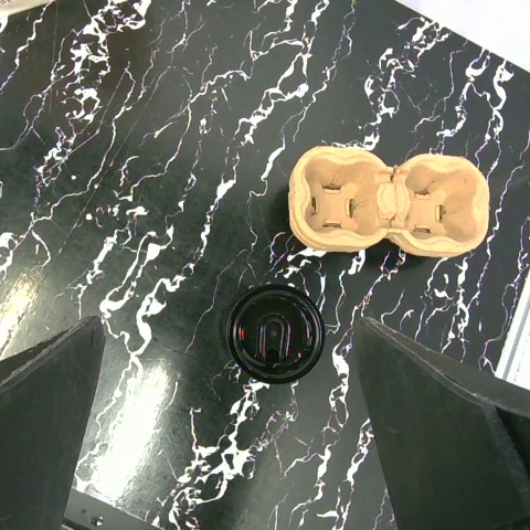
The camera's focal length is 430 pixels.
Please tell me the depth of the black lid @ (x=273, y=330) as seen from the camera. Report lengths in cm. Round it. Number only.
40
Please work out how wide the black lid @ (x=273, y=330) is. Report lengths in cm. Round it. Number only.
9
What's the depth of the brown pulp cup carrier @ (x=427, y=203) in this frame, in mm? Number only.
499
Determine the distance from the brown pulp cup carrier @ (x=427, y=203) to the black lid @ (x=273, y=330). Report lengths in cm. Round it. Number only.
25
